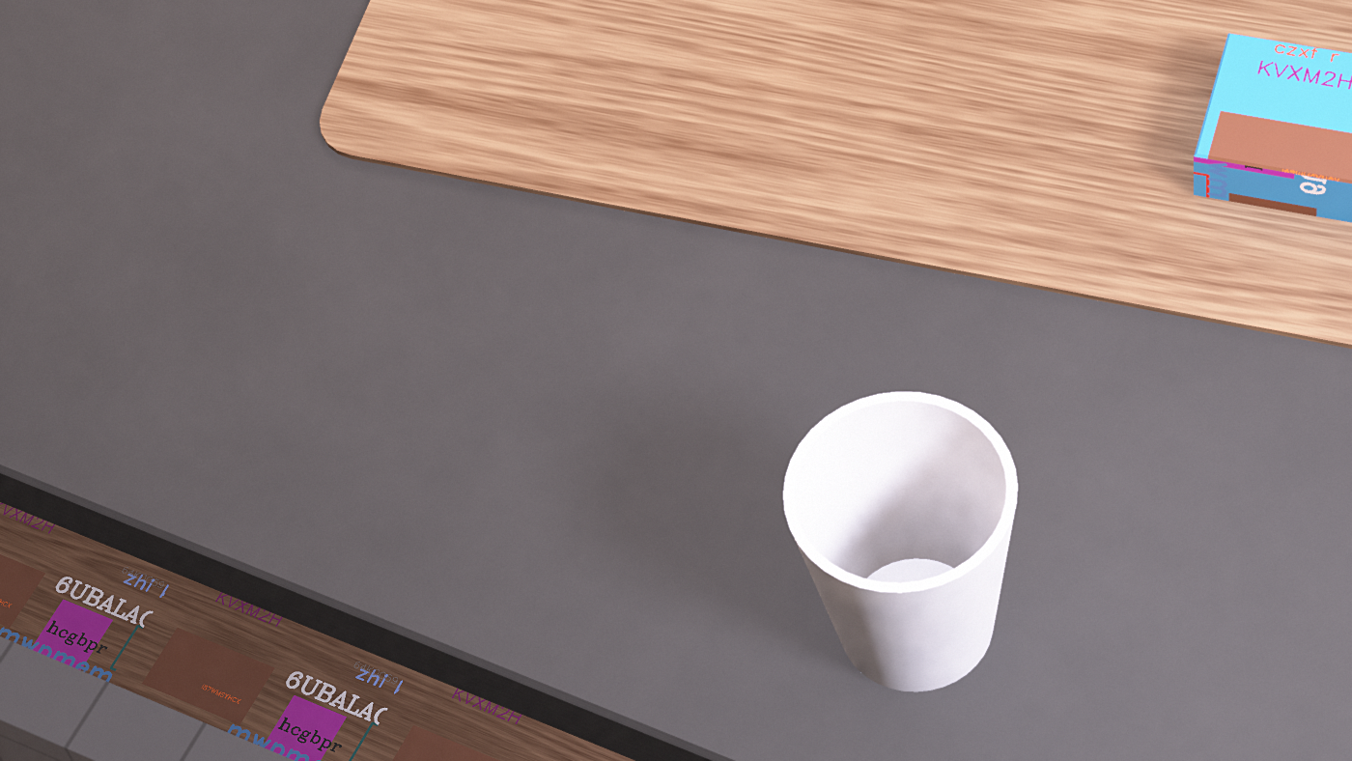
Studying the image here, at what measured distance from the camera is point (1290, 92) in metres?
1.172

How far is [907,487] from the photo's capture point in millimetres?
1091

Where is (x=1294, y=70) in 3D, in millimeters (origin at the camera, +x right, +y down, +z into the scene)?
(202, -101, 1176)

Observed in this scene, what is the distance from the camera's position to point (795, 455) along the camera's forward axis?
1055 mm

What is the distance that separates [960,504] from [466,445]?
0.172 m

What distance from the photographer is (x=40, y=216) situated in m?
1.235

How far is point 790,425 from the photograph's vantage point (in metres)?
1.155

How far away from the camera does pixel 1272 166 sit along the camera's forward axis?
115.7cm

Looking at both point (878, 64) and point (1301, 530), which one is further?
point (878, 64)

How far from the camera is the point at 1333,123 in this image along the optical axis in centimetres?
116.3

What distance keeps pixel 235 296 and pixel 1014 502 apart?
0.305 m

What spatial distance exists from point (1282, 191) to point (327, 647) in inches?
42.90

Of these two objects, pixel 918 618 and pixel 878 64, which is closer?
pixel 918 618

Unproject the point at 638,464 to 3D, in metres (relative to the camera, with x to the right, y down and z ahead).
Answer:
(-0.012, 0.027, 1.153)

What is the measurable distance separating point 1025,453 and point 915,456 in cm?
7.1

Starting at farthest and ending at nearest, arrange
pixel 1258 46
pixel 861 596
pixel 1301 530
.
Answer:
1. pixel 1258 46
2. pixel 1301 530
3. pixel 861 596

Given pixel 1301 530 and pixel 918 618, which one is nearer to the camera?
pixel 918 618

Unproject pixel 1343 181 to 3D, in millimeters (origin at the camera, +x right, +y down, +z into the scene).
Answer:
(213, -64, 1151)

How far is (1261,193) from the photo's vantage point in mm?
1169

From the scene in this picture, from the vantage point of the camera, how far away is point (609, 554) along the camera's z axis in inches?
44.73

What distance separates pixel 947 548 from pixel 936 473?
0.035m

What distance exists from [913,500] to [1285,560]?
11.7cm

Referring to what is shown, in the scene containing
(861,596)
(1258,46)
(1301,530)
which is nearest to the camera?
(861,596)
